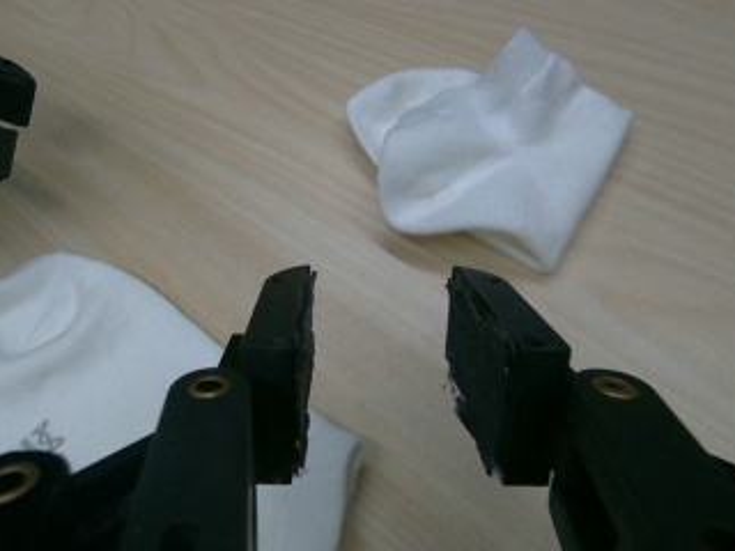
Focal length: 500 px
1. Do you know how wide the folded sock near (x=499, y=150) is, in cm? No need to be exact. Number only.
10
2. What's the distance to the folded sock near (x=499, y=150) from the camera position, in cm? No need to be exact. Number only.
18
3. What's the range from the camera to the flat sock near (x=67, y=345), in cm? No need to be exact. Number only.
18
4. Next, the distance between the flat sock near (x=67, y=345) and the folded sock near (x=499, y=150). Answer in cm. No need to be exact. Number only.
17
